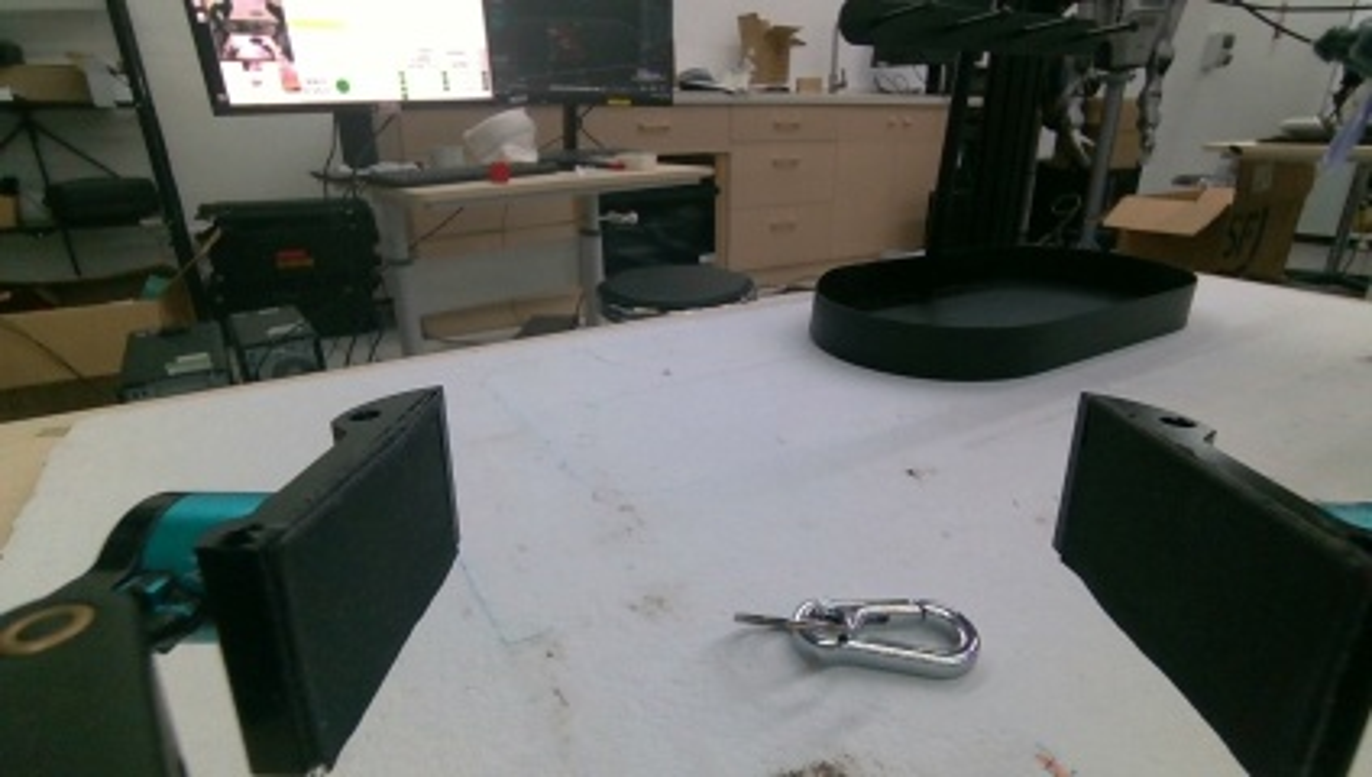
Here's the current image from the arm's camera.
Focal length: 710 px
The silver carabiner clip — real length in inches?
2.6 in
